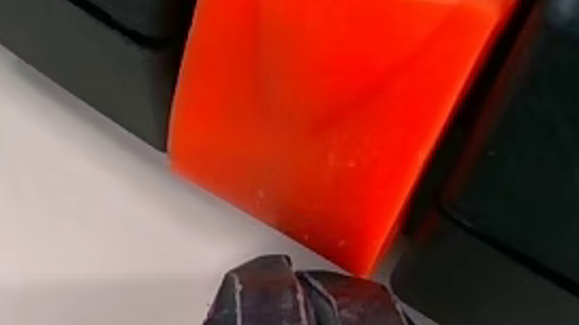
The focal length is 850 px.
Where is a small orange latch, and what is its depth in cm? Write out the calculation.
Position in the image: (330, 71)
Edges: (194, 2), (445, 127)
Apparent span = √((445 - 194)² + (127 - 2)²) = 280 px
Physical span ≈ 2.6 cm
Distance from the camera = focal length · physical span / apparent span = 850 · 2.6 / 280 = 7.9 cm
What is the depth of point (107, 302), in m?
0.114
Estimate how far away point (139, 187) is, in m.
0.123
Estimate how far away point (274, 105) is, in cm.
8.3
